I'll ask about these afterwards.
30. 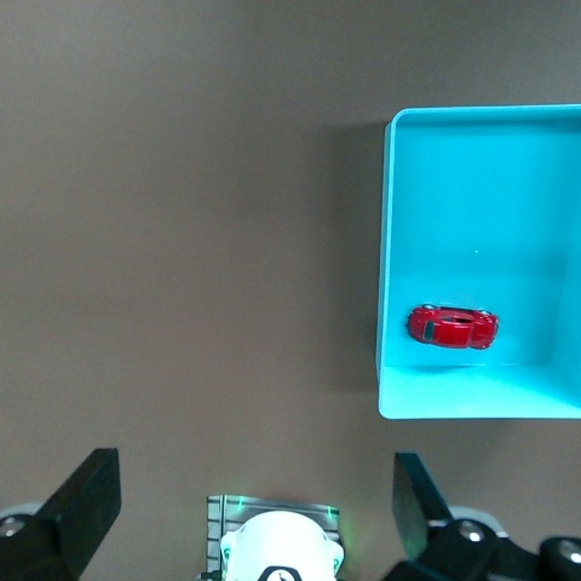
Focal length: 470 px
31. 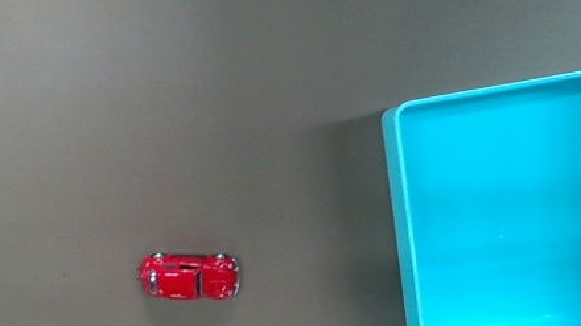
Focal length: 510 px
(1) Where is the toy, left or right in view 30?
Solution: Right.
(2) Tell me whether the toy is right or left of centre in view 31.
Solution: Left.
